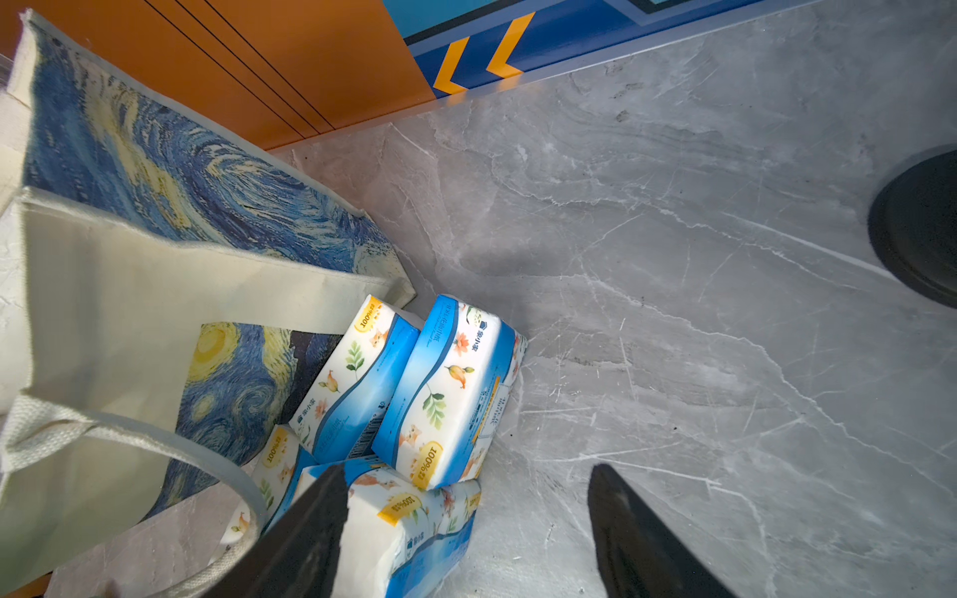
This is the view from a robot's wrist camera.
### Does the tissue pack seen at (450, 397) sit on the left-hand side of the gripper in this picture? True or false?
True.

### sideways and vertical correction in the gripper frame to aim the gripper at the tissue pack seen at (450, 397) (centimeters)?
It's 1.6 cm to the left and 9.4 cm down.

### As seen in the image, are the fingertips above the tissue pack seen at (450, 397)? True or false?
False.

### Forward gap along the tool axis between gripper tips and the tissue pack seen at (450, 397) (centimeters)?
13.3 cm in the pointing direction.

